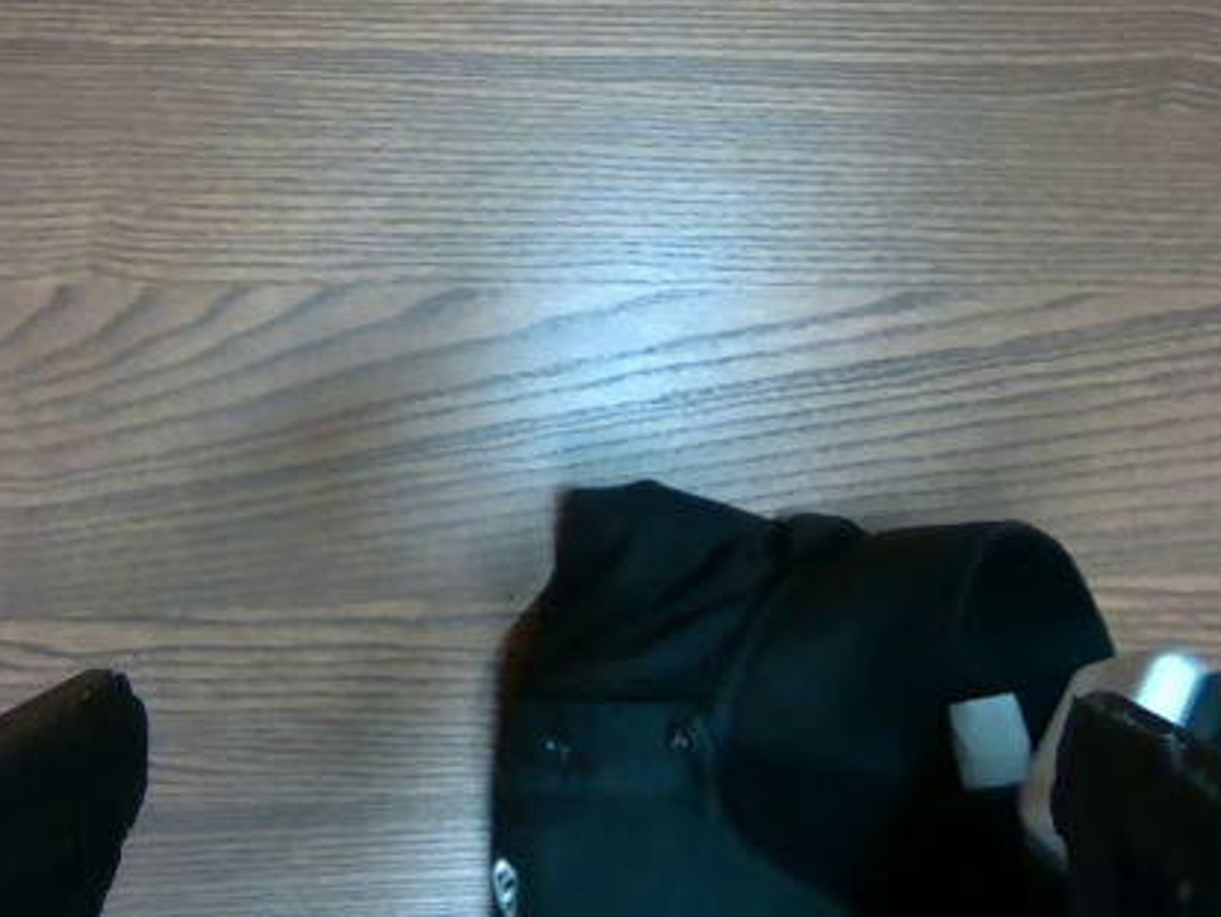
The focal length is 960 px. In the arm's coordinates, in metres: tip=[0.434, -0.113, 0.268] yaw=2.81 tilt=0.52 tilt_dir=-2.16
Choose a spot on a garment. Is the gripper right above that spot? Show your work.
Garment: at (797, 715)
Spot straight below the gripper: (496, 511)
Offset right in the image: about 0.102 m
Offset up in the image: about -0.067 m
Image right, in the arm's axes = (cos(yaw), sin(yaw)) = (cos(2.81), sin(2.81)) = (-0.946, 0.326)
Image up, in the arm's axes = (-sin(yaw), cos(yaw)) = (-0.326, -0.946)
Move = offset right * image right + offset up * image up = 0.102 * (-0.946, 0.326) + (-0.067) * (-0.326, -0.946) = (-0.075, 0.097) m
Target = tip + move = (0.434, -0.113) + (-0.075, 0.097) = (0.359, -0.016) m
Distance to move = sqrt((-0.075)^2 + 0.097^2) = 0.123 m
Lined up (within 0.02 m)? 0.123 >= 0.02, so no
